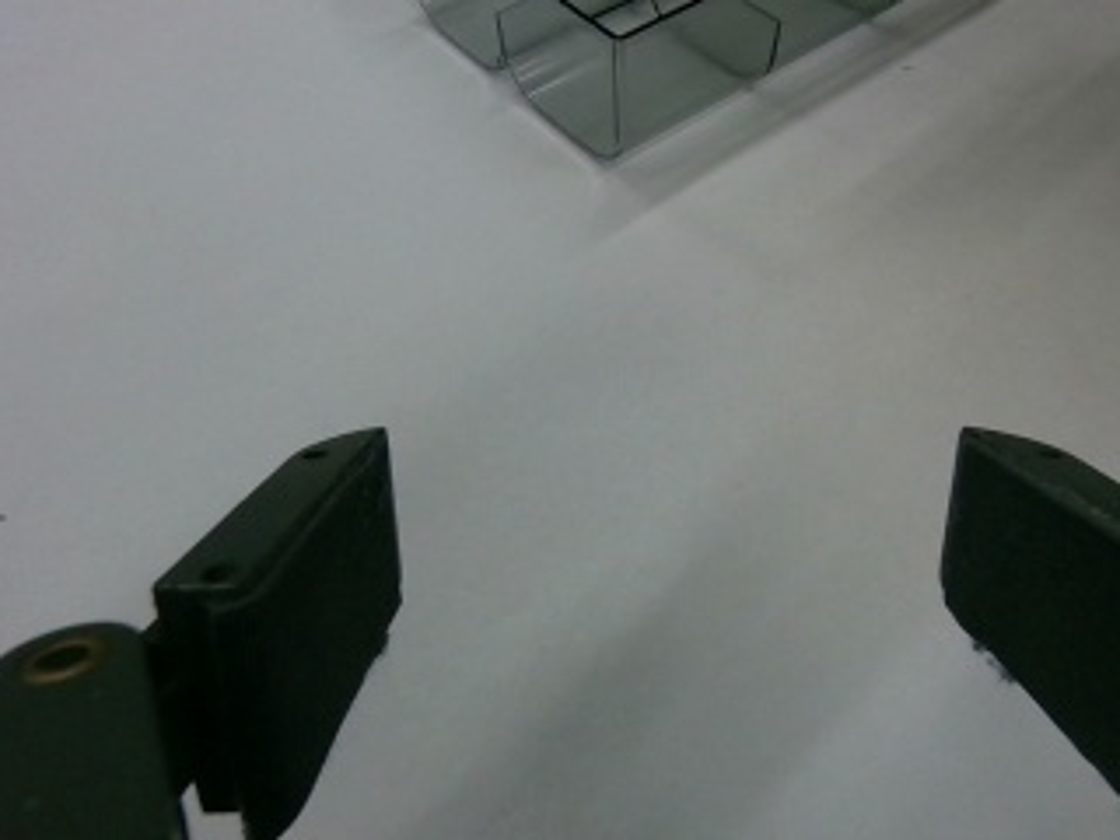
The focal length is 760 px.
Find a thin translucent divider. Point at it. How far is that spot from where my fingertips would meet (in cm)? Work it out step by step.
Where the fingertips would meet: at (677, 470), depth ≈ 11.4 cm
Thin translucent divider: at (621, 61), depth ≈ 19.9 cm
Ahead = object depth − fingertip depth = 19.9 − 11.4 = 8.5 cm
Right of the fingertips ≈ -0.7 cm
Down from the fingertips ≈ -10.2 cm
Straight-line distance = √(ahead² + right² + down²) = √(8.5² + (-0.7)² + (-10.2)²) = 13.3 cm
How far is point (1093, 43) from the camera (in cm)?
25.8
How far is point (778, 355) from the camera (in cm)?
19.2
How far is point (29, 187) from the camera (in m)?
0.237
